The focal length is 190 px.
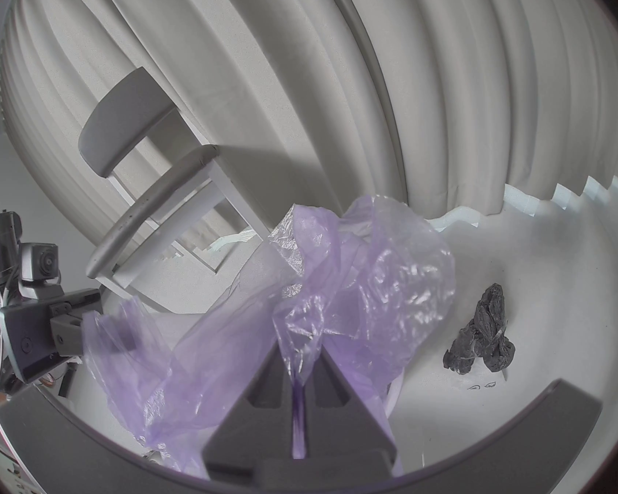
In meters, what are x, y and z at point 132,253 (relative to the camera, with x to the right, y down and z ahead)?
(-0.323, 0.017, 0.263)

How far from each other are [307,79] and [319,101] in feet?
0.18

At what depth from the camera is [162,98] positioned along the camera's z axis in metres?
0.36

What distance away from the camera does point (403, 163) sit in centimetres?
39.7

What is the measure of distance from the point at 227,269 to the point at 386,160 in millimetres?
717

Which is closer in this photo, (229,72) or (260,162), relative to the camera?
(229,72)

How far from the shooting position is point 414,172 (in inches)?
15.42

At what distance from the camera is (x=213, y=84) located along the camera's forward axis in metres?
0.33

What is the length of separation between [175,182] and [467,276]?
61.4 centimetres

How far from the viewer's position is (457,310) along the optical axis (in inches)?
13.18

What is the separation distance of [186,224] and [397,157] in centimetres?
46.4

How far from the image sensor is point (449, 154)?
343 millimetres

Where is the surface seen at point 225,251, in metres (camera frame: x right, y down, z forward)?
(-0.402, 0.024, 0.862)

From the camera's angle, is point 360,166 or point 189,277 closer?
point 360,166

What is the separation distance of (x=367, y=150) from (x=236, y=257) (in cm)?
66.8

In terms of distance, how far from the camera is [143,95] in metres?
0.33

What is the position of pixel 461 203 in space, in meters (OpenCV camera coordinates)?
(0.425, -0.115, 0.437)

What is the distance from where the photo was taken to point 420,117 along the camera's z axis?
0.29 m

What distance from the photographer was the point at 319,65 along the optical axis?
291 millimetres

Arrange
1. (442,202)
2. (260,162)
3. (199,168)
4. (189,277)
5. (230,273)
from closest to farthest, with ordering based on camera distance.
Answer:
(199,168) → (442,202) → (260,162) → (230,273) → (189,277)

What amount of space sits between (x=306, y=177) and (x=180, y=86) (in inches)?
16.46

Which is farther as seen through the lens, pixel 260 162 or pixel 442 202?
pixel 260 162

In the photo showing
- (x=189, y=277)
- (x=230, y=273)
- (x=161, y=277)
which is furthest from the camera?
(x=161, y=277)
